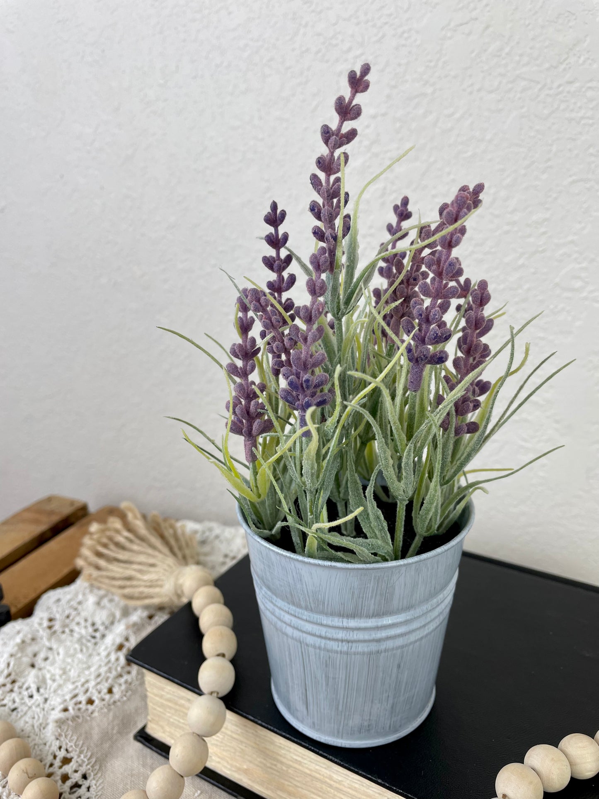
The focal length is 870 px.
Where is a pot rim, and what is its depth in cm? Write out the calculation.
Position in the image: (362, 566)
Endpoints: (248, 535), (462, 540)
Apparent size = √((462 − 248)² + (540 − 535)²) = 214 px
Physical size ≈ 7.6 cm
Depth = focal length × physical size / apparent size = 870 × 7.6 / 214 = 30.9 cm
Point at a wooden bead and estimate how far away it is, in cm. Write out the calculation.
Position in the image: (549, 766)
Endpoints: (533, 746), (565, 787)
Apparent size = √((565 − 533)² + (787 − 746)²) = 52 px
Physical size ≈ 1.9 cm
Depth = focal length × physical size / apparent size = 870 × 1.9 / 52 = 31.8 cm
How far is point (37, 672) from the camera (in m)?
0.430
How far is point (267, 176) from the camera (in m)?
0.476
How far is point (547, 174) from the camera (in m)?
0.412
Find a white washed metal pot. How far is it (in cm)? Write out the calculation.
Position in the image: (355, 638)
Endpoints: (297, 727), (469, 504)
Apparent size = √((469 − 297)² + (727 − 504)²) = 282 px
Physical size ≈ 10.5 cm
Depth = focal length × physical size / apparent size = 870 × 10.5 / 282 = 32.4 cm
